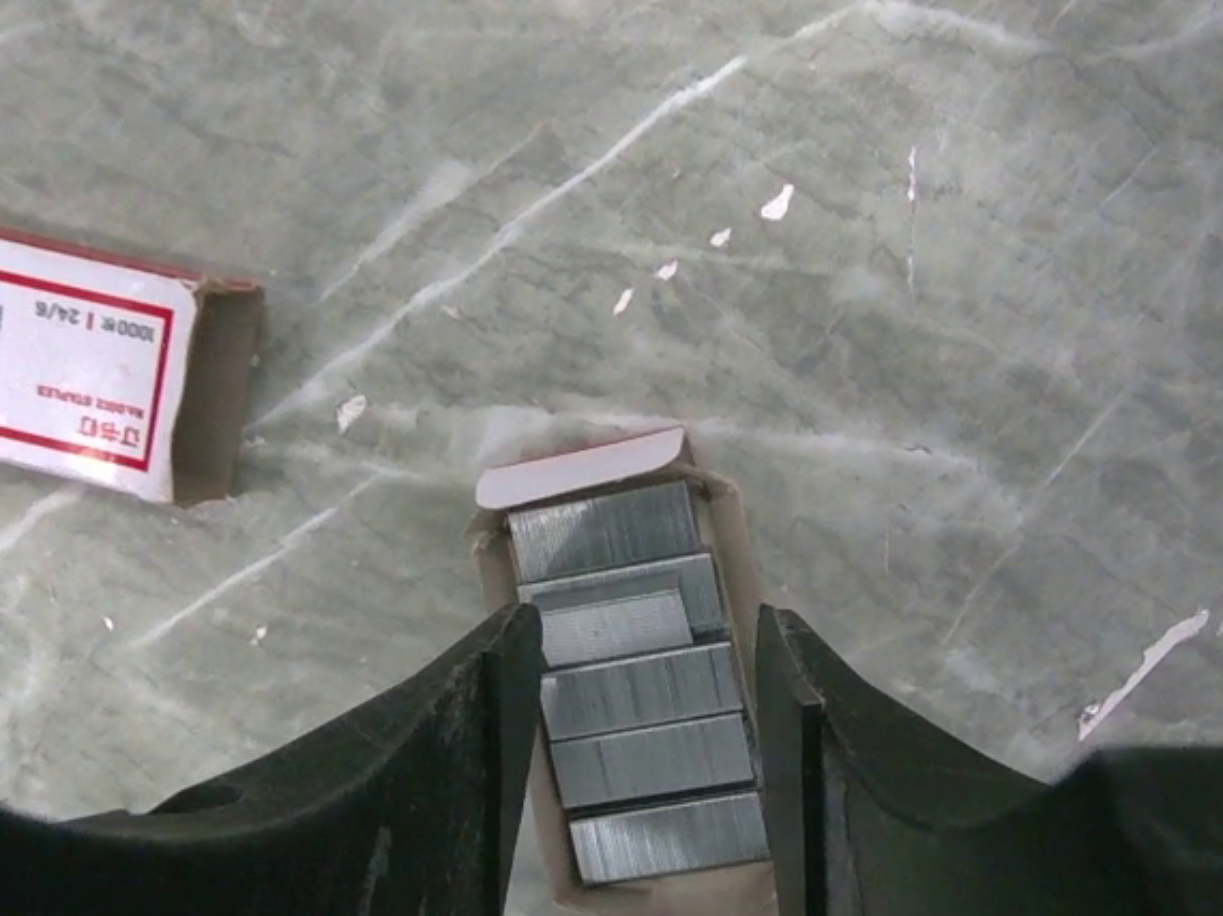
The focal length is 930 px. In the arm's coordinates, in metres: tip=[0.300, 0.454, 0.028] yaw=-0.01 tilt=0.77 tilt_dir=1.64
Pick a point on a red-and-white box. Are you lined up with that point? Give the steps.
Red-and-white box: at (61, 370)
Spot straight below the gripper: (653, 613)
Offset right in the image ≈ -0.096 m
Offset up in the image ≈ 0.041 m
Image right, in the arm's axes = (cos(yaw), sin(yaw)) = (cos(-0.01), sin(-0.01)) = (1.000, -0.010)
Image up, in the arm's axes = (-sin(yaw), cos(yaw)) = (0.010, 1.000)
Move = offset right × image right + offset up × image up = -0.096 × (1.000, -0.010) + 0.041 × (0.010, 1.000) = (-0.096, 0.042) m
New position = tip + move = (0.300, 0.454) + (-0.096, 0.042) = (0.204, 0.496) m
Length of the move = √((-0.096)² + 0.042²) = 0.105 m
Lined up (within 0.02 m)? 0.105 ≥ 0.02, so no
